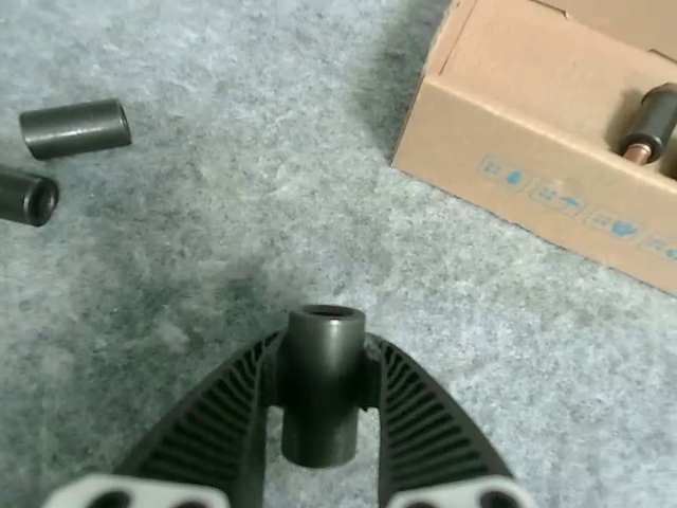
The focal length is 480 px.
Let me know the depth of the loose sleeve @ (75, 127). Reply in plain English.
Looks like 179 millimetres.
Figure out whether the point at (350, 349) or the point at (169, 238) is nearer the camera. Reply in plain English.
The point at (350, 349) is closer to the camera.
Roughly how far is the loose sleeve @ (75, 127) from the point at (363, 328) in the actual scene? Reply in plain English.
Just about 138 millimetres.
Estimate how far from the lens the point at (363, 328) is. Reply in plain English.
I'd say 122 millimetres.
